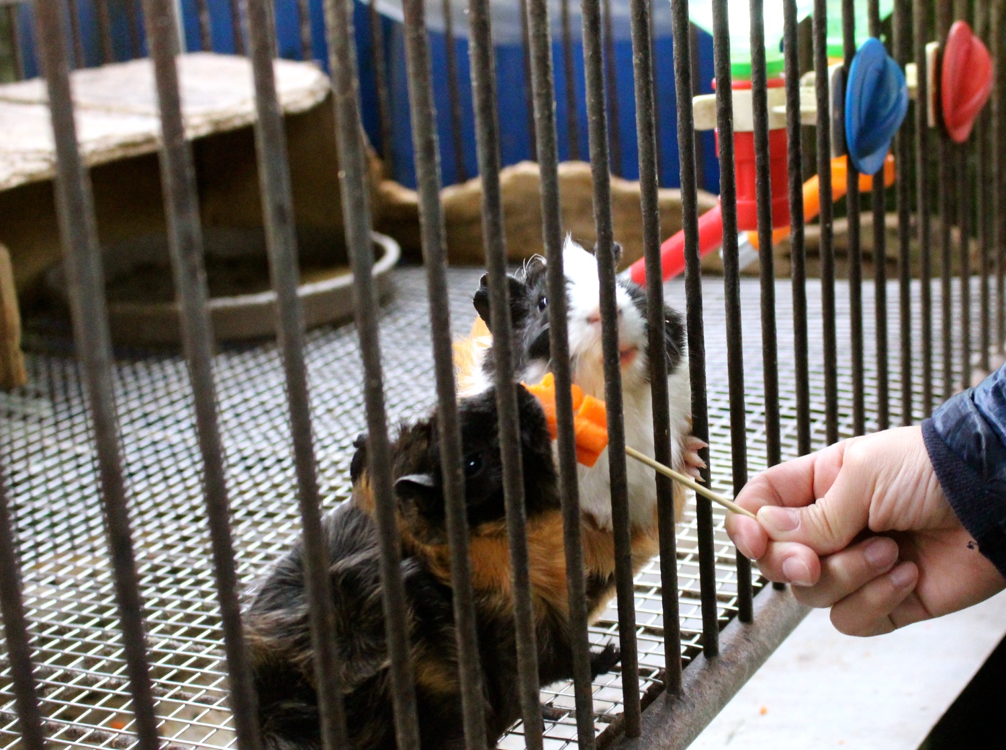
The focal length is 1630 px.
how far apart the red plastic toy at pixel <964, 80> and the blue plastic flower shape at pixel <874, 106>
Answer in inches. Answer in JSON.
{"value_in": 7.6}
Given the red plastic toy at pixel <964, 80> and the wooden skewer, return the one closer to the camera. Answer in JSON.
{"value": "wooden skewer"}
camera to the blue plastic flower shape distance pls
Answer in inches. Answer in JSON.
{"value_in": 34.7}
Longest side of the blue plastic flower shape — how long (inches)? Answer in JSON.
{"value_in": 2.9}
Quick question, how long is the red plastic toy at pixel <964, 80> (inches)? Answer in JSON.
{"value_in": 3.0}
